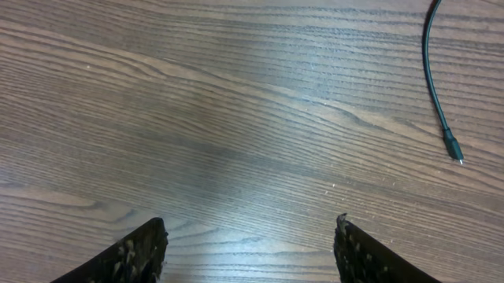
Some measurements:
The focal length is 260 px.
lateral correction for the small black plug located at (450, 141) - Right.
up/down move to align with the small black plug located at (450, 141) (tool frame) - 0.041 metres down.
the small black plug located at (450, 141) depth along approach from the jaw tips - 0.164 metres.
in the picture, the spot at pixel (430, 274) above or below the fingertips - Below.
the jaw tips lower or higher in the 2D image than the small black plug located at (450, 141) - Lower.
